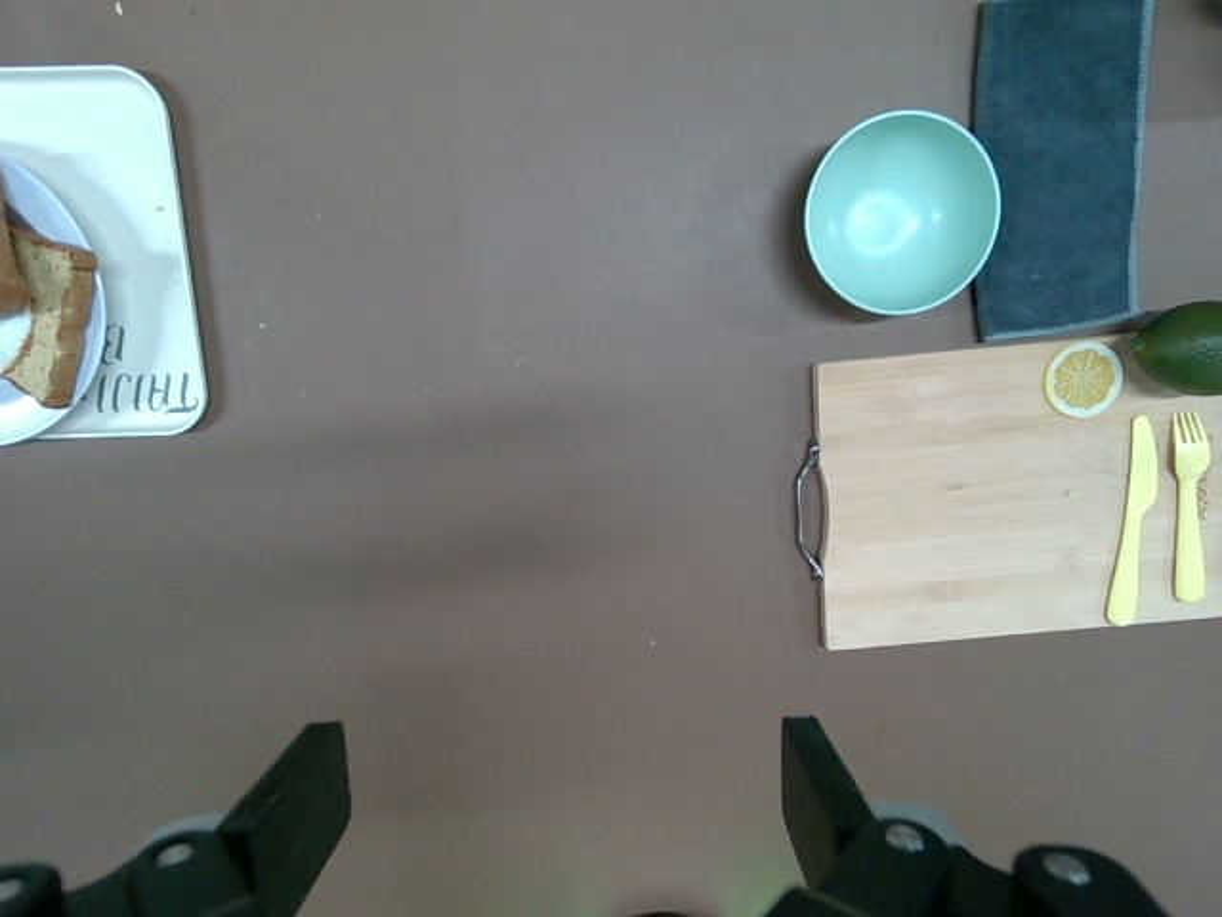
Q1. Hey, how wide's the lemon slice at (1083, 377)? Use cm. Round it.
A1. 6

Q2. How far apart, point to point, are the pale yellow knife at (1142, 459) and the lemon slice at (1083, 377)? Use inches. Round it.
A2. 3

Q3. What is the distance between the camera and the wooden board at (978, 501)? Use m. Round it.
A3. 0.58

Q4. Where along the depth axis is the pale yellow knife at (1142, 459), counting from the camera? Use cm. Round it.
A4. 57

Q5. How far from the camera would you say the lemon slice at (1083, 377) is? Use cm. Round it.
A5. 56

